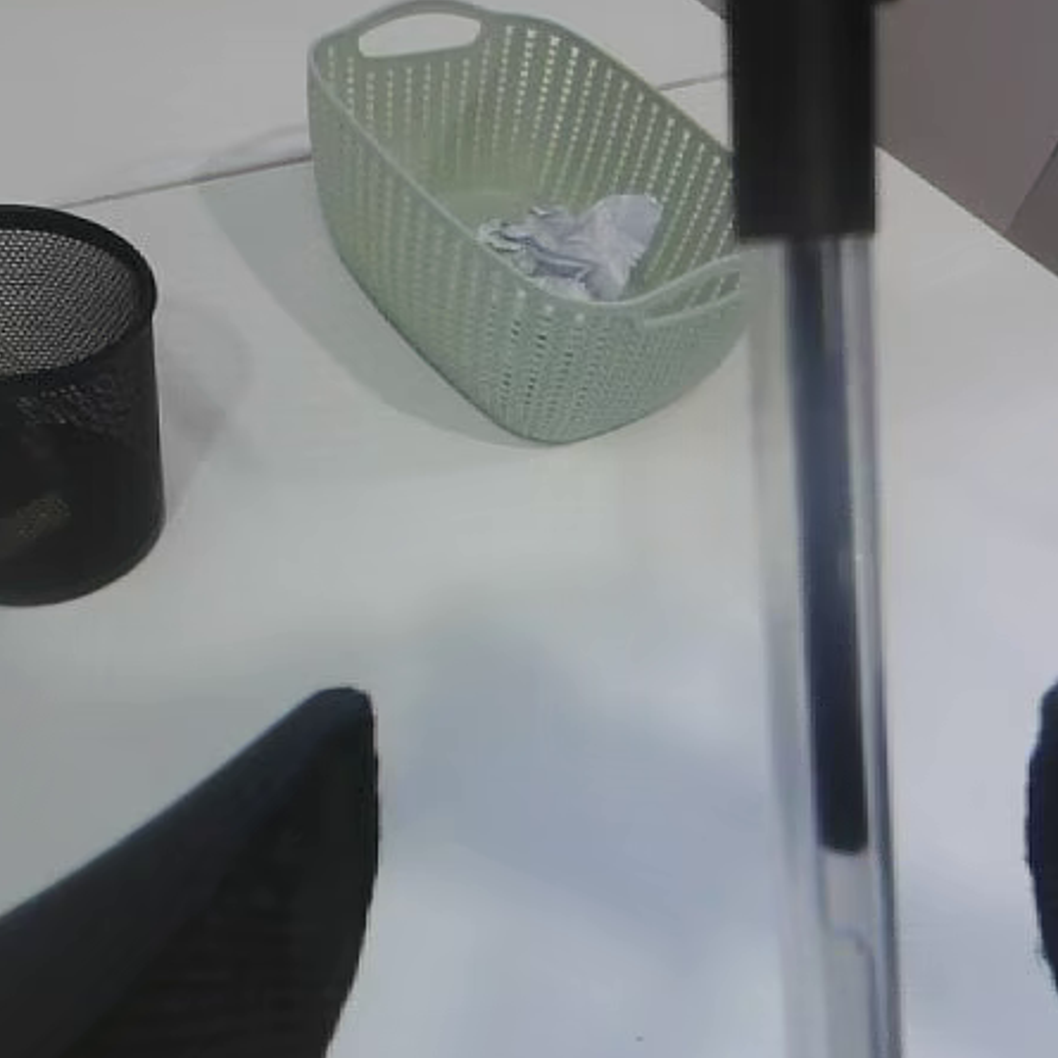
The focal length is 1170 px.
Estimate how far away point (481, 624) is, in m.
0.436
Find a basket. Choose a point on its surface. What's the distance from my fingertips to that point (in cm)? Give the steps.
Where the fingertips would meet: at (705, 769), depth ≈ 12.0 cm
Basket: at (448, 141), depth ≈ 60.5 cm
Forward = object depth - fingertip depth = 60.5 - 12.0 = 48.5 cm
Right of the fingertips ≈ -12.4 cm
Down from the fingertips ≈ -19.7 cm
Total distance = √(forward² + right² + down²) = √(48.5² + (-12.4)² + (-19.7)²) = 53.8 cm
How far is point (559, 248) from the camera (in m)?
0.506
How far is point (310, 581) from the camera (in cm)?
42.9
